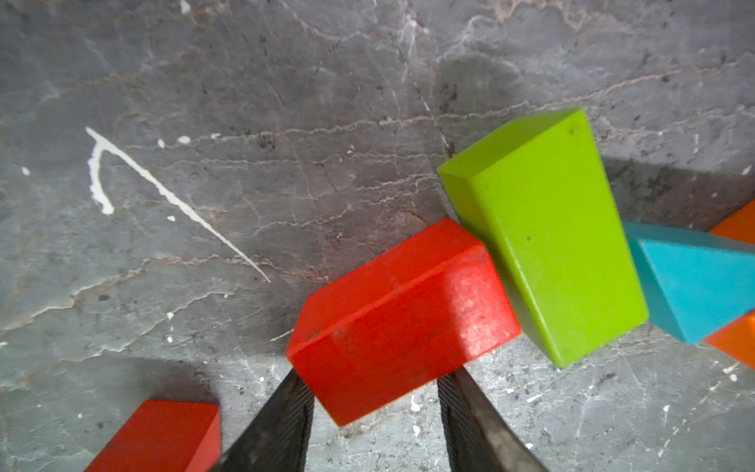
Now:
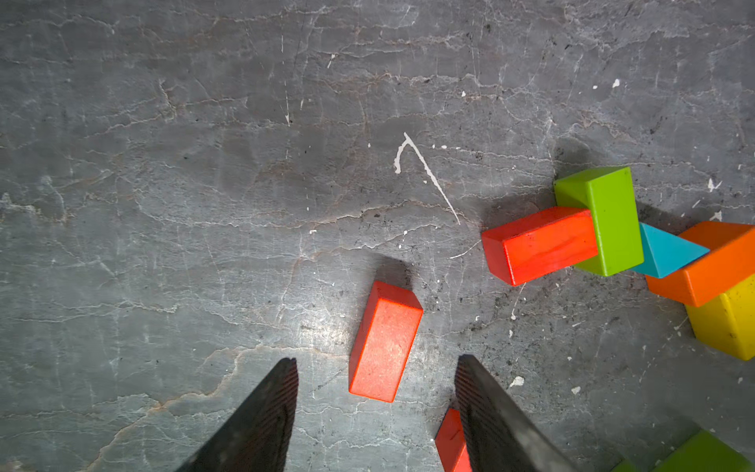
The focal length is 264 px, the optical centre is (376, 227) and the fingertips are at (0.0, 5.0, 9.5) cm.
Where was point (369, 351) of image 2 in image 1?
out of view
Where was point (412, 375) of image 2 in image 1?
out of view
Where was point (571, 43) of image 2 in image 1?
out of view
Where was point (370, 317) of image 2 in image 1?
out of view
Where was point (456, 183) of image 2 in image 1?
[236, 208]
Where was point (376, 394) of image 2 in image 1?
out of view
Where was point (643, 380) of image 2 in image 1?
[666, 453]
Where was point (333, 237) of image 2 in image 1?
[41, 348]
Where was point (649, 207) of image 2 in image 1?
[669, 170]
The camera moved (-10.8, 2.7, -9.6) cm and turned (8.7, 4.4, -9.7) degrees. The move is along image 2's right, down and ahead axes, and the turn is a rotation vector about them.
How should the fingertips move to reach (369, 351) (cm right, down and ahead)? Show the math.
Match in image 1: out of view, so can't triangulate
Depth by eye ≈ 15.9 cm
Right of the camera ≈ -0.4 cm
Down from the camera ≈ 7.0 cm
Offset = (right, down, depth) − fingertips = (-0.4, 7.0, 15.9) − (0.0, 5.0, 9.5) = (-0.4, 2.0, 6.4) cm
Would closing now pinch that exact spot? no
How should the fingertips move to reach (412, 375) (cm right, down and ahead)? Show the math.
Match in image 1: out of view, so can't triangulate
Depth by eye ≈ 19.6 cm
Right of the camera ≈ 2.7 cm
Down from the camera ≈ 10.3 cm
Offset = (right, down, depth) − fingertips = (2.7, 10.3, 19.6) − (0.0, 5.0, 9.5) = (2.7, 5.3, 10.1) cm
Would closing now pinch that exact spot? no
